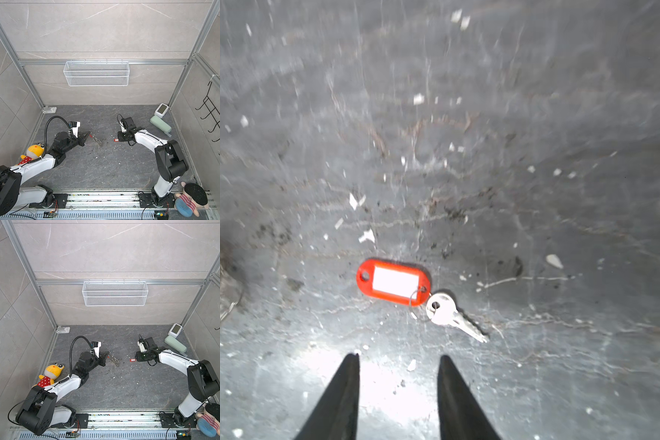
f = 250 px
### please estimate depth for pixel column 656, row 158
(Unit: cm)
15.3 cm

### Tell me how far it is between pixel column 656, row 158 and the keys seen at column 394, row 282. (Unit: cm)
15.6 cm

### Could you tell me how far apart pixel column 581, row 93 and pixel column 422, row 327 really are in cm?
15.7 cm

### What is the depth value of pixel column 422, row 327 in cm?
15.6 cm

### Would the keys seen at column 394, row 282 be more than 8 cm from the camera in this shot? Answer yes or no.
Yes

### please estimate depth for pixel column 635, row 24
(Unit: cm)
15.8 cm

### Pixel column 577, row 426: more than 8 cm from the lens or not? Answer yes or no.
Yes

